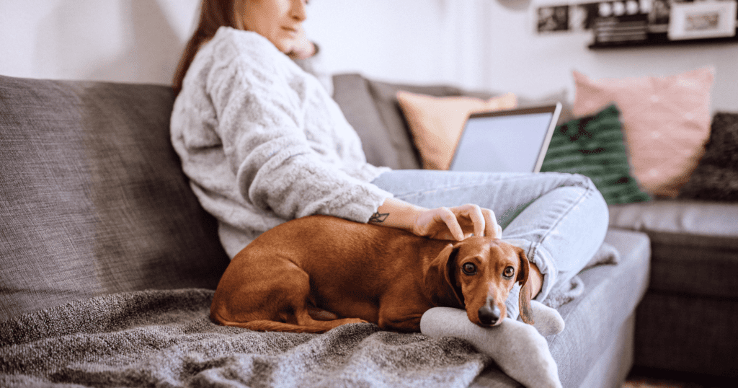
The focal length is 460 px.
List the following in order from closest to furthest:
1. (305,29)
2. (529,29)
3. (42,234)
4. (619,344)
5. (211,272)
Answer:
1. (42,234)
2. (211,272)
3. (619,344)
4. (305,29)
5. (529,29)

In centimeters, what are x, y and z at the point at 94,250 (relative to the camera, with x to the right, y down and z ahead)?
(-58, 12, 97)

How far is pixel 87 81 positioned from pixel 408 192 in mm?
881

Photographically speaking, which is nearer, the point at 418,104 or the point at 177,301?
the point at 177,301

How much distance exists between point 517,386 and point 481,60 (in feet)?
11.5

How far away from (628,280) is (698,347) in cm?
53

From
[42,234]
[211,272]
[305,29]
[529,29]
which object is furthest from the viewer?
[529,29]

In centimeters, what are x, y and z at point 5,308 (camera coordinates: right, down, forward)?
(-65, 20, 82)

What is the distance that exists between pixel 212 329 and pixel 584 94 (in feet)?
7.23

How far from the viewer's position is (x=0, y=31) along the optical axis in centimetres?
112

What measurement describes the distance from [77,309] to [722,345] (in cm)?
191

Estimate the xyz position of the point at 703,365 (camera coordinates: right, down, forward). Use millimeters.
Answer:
(1153, 589, 1582)

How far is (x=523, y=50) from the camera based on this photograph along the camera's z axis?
3.61 m

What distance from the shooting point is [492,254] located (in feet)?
2.42

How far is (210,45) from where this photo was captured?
3.94 ft

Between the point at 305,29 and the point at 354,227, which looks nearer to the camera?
the point at 354,227

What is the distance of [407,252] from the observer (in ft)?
3.01

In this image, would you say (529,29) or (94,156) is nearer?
(94,156)

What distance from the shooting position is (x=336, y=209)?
981mm

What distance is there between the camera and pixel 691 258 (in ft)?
5.23

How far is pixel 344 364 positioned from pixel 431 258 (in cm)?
28

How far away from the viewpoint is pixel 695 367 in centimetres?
160

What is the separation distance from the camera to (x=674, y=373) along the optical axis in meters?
1.69
